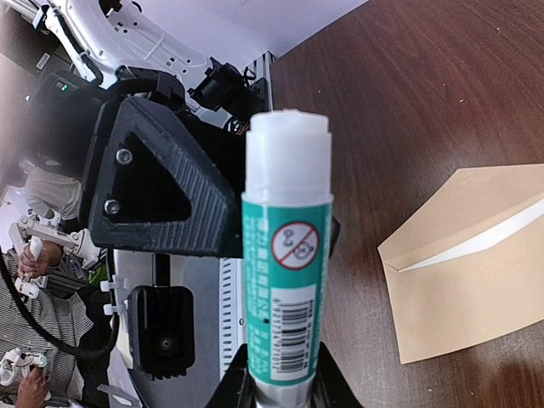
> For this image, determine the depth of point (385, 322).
26.1 centimeters
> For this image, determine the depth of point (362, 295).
28.9 centimeters
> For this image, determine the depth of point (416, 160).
30.7 centimeters
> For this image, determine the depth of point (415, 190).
29.5 centimeters
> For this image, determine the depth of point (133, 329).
12.9 centimeters
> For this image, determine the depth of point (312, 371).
6.7 centimeters
